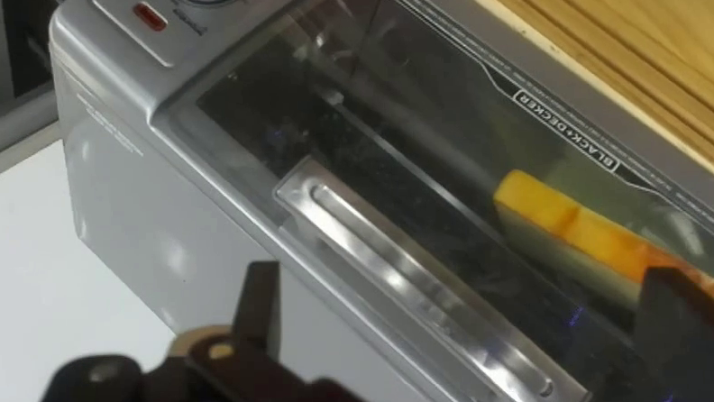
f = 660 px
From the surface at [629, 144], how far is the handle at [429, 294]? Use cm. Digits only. 17.2
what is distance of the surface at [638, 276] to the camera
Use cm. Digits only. 30.0
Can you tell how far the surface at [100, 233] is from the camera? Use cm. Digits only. 44.1
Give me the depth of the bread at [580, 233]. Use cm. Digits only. 30.9
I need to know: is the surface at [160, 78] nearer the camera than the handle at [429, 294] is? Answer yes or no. No
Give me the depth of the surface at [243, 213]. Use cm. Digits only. 29.0
